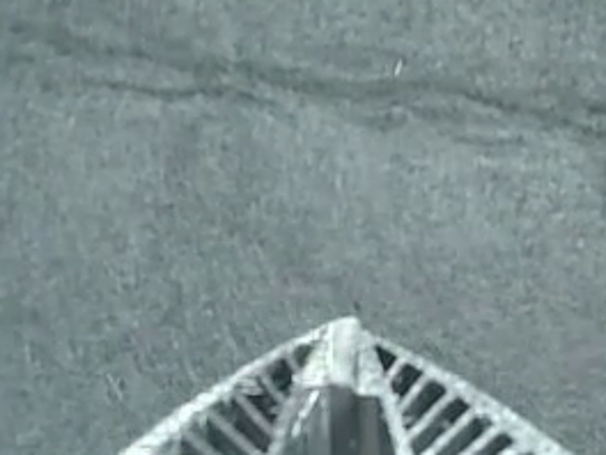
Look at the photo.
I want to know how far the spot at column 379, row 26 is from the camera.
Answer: About 24cm.
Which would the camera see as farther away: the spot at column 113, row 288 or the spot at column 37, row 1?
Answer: The spot at column 37, row 1 is the farther one.
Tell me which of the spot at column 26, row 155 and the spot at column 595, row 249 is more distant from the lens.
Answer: I think the spot at column 26, row 155.
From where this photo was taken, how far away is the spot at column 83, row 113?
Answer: Somewhere near 25cm.
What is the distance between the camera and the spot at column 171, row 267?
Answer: About 22cm from the camera.
